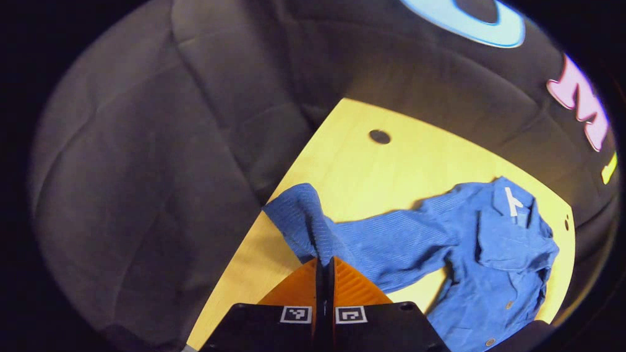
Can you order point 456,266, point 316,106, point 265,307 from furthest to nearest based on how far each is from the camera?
point 316,106 → point 456,266 → point 265,307

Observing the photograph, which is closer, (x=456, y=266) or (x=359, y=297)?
(x=359, y=297)

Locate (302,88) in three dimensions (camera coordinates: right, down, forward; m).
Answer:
(-0.032, -0.274, 0.495)

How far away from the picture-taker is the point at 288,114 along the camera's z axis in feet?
1.92

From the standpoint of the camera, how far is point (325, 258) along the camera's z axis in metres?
0.14

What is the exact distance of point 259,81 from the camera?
18.45 inches

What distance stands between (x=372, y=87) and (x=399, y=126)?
13.7cm

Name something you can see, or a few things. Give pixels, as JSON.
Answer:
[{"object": "blue jacket", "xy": [496, 273]}, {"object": "yellow table", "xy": [373, 168]}]

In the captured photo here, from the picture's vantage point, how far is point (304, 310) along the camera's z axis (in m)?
0.07

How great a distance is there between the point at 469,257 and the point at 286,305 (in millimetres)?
388

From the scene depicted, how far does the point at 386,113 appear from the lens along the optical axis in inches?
19.30

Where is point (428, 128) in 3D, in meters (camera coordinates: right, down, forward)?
(0.309, -0.152, 0.458)

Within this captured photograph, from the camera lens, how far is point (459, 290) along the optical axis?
0.22m

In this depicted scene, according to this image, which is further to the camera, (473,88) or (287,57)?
(287,57)

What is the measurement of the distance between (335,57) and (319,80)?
0.285 ft

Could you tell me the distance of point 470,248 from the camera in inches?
11.02

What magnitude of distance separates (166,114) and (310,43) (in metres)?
0.38

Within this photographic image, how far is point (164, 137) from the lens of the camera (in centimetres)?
37.8
